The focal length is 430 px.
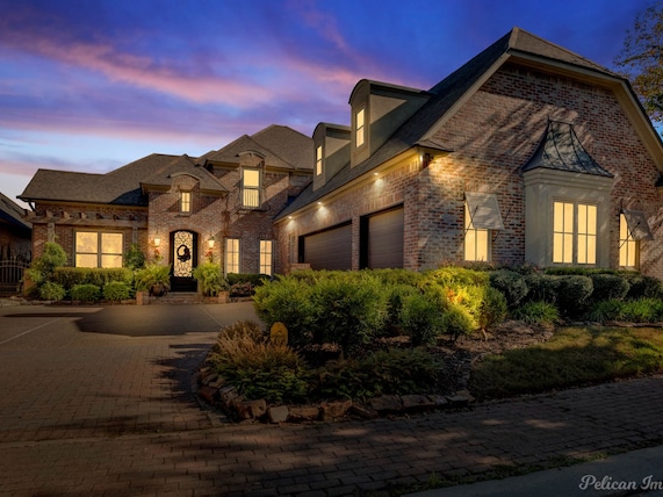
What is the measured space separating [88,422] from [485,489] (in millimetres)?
3866

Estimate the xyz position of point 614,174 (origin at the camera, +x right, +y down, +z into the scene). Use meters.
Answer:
(8.61, -2.24, 12.99)

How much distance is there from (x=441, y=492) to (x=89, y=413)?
3.77m

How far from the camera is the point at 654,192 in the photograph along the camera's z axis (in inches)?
537

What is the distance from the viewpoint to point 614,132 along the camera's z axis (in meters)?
13.2

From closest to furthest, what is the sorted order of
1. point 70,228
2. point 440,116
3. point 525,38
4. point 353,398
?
point 353,398, point 440,116, point 525,38, point 70,228

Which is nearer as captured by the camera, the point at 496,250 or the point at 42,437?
the point at 42,437

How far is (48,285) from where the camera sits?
59.1 feet

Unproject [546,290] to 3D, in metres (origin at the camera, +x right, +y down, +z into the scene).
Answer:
(4.87, 0.96, 9.71)

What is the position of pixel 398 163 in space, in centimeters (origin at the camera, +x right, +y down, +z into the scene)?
(177, -224, 1128)

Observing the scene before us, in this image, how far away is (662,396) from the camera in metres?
5.48

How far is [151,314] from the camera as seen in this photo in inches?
562

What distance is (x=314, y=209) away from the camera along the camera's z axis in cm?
1803

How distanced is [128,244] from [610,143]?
21.9 meters

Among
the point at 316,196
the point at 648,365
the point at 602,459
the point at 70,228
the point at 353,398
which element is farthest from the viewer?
the point at 70,228

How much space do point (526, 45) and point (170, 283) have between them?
18.0m

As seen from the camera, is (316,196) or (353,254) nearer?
(353,254)

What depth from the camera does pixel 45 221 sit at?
2146 cm

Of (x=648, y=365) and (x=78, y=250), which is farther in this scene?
(x=78, y=250)

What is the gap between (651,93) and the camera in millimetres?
14096

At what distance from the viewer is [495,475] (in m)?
3.37

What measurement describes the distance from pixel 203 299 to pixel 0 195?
19466mm

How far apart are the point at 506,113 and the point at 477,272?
528 cm
